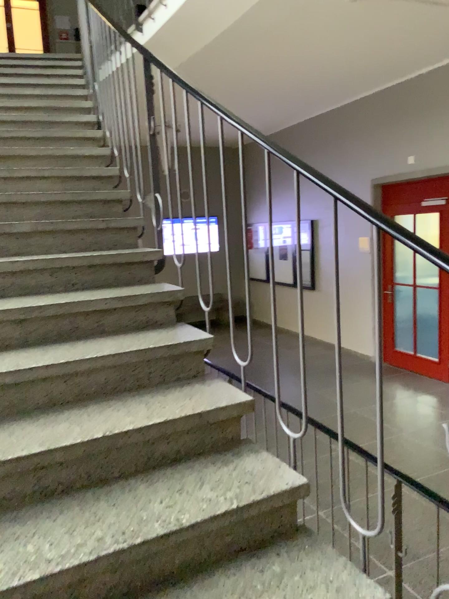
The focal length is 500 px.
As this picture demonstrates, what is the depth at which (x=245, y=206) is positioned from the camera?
5.40 feet

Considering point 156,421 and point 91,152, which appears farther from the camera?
point 91,152

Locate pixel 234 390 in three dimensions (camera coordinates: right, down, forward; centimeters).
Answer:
(4, 34, 174)

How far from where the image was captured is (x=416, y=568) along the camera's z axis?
269 cm

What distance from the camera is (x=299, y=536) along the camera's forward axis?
57.8 inches

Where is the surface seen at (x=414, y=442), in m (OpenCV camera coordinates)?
(1.59, 1.25, 4.14)

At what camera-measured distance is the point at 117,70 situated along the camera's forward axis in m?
2.99

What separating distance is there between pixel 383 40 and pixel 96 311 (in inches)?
148

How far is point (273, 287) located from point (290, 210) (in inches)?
8.9

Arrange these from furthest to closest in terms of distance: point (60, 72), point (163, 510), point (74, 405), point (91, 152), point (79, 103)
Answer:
point (60, 72) > point (79, 103) > point (91, 152) > point (74, 405) > point (163, 510)

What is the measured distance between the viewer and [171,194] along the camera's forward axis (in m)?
2.24

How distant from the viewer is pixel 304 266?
1.37 meters

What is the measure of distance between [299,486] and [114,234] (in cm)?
162

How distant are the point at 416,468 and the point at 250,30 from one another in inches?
147

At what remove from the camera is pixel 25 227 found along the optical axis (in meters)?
2.42

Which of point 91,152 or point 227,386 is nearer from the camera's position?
point 227,386

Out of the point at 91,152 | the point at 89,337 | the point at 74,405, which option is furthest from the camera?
the point at 91,152

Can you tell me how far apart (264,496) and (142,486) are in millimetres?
348

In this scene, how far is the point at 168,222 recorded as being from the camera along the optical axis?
2.20 metres

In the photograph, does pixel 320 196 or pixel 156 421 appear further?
pixel 156 421

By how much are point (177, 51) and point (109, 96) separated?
163 cm

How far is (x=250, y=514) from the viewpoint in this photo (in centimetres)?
136

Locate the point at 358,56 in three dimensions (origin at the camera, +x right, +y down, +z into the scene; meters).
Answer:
(1.25, -2.20, 4.61)
